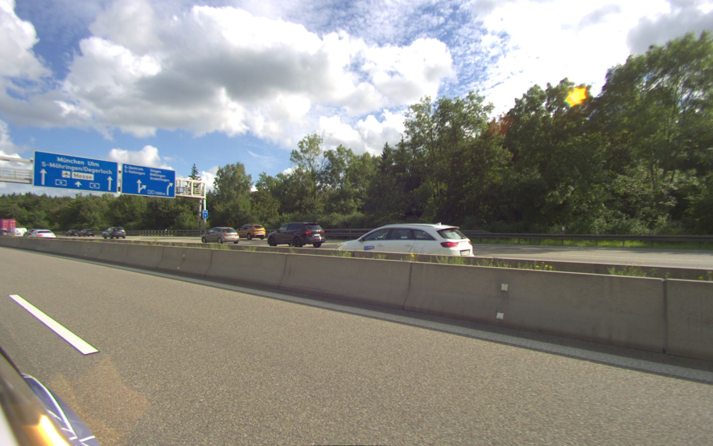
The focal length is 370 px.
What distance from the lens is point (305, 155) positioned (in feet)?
180

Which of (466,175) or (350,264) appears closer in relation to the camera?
(350,264)

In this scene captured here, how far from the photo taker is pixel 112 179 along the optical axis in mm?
50242

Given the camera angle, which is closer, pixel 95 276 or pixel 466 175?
pixel 95 276

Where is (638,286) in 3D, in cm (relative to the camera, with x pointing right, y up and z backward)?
(349, -76, -450)

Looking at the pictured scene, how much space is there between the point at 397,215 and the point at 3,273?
31358mm

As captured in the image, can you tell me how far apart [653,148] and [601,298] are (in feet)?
90.9

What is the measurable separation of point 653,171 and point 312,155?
133 feet

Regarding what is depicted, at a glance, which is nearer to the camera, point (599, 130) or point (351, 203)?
point (599, 130)

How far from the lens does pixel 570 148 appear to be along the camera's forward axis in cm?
3341

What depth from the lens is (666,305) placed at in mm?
4314

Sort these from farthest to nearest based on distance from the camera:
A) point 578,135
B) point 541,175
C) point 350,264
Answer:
point 541,175, point 578,135, point 350,264

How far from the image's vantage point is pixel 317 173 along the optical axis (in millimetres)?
49914

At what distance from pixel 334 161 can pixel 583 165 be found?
2936 cm

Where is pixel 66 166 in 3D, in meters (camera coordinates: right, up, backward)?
(-35.57, 6.71, -46.29)

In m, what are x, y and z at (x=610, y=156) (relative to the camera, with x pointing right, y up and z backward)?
(19.07, 4.68, -27.23)

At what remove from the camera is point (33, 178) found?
1727 inches

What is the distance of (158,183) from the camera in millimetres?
54966

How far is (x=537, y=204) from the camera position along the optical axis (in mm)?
29200

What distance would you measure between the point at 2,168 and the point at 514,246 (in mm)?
54929

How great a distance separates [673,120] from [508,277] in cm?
3211

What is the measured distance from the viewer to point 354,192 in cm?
4963

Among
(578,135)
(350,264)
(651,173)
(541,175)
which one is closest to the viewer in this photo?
(350,264)
